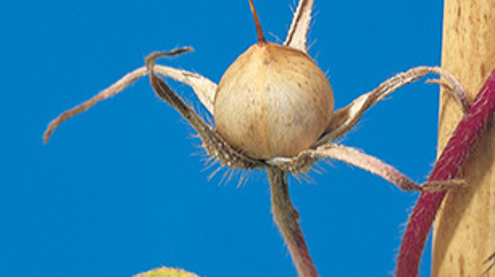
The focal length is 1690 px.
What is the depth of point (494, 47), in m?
0.144
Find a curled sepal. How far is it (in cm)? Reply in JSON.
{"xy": [134, 76], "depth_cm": 14.6}
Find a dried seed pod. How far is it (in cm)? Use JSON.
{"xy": [273, 102], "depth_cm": 14.0}
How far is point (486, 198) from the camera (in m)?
0.146
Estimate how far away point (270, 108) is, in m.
0.140
